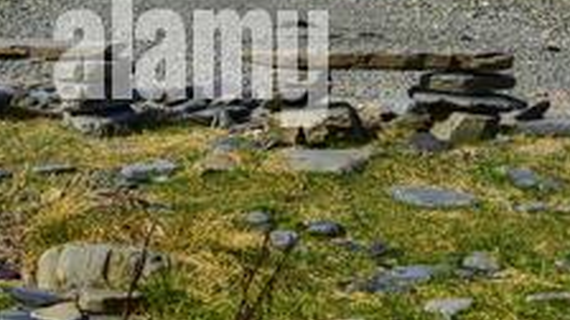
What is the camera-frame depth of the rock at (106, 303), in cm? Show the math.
Opposite edges: (76, 301), (142, 301)
Real size across the view ≈ 37.1 cm
Size in pixels = 142 - 76 = 66 px
Focal length ≈ 1320 px
Depth = focal length × real size / size in pixels = 1320 × 37.1 / 66 = 742.0 cm
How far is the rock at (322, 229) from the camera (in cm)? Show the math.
Opposite edges: (304, 229), (345, 229)
Real size across the view ≈ 29.0 cm
Size in pixels = 345 - 304 = 41 px
Depth = focal length × real size / size in pixels = 1320 × 29.0 / 41 = 933.7 cm
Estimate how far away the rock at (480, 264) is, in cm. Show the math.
Opposite edges: (460, 263), (499, 264)
Real size across the view ≈ 25.5 cm
Size in pixels = √((499 - 460)² + (264 - 263)²) = 39 px
Depth = focal length × real size / size in pixels = 1320 × 25.5 / 39 = 863.1 cm
